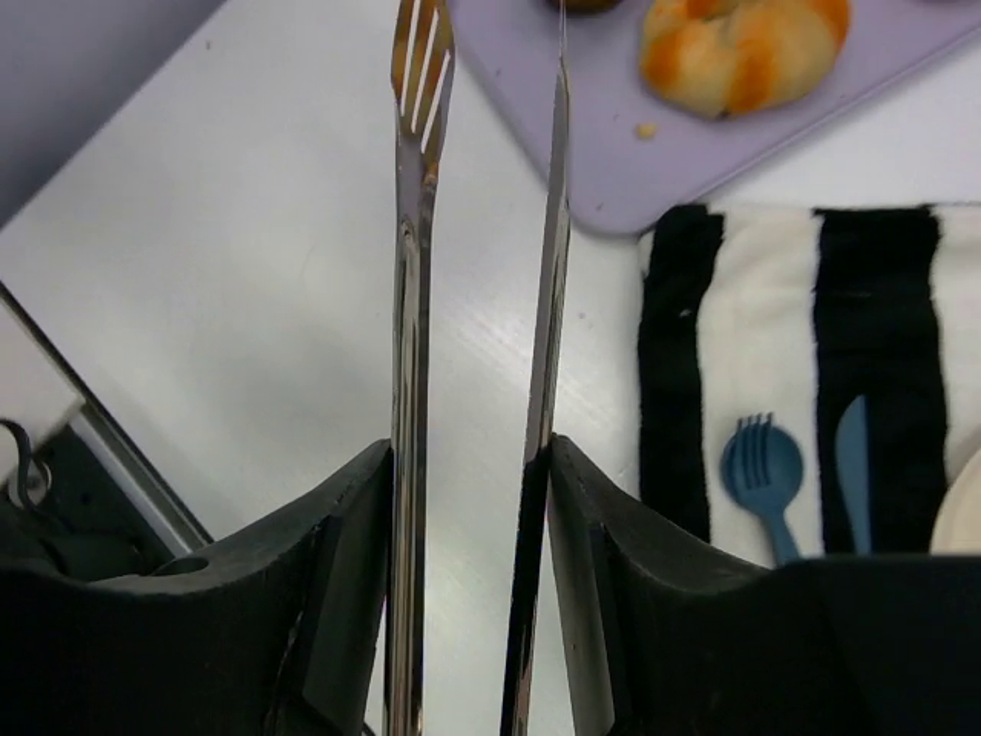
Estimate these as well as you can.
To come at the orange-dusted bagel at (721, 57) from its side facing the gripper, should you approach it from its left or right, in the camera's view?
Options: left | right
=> left
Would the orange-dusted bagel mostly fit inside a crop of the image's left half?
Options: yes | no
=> no
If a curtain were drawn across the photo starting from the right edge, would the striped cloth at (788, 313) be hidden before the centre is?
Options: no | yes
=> yes
